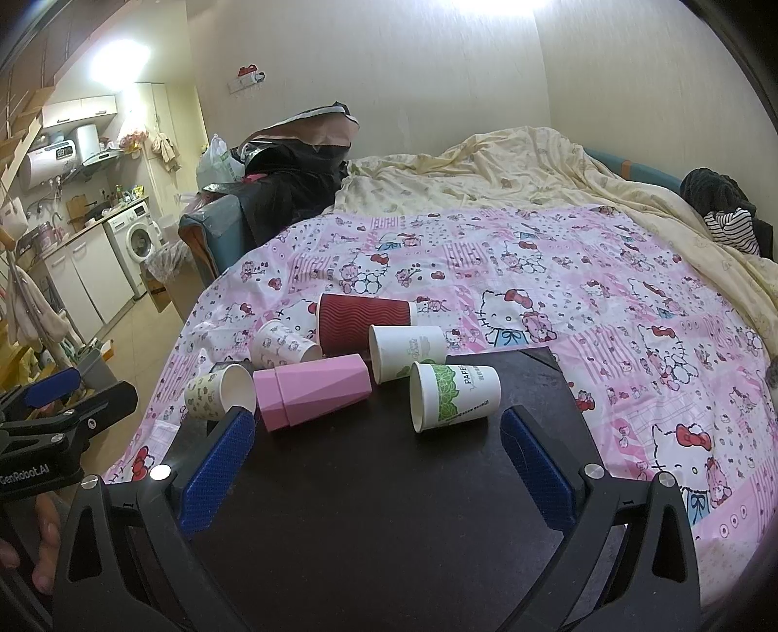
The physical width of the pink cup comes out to 58 mm.
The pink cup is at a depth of 281 mm.
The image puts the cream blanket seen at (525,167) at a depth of 1151 mm.
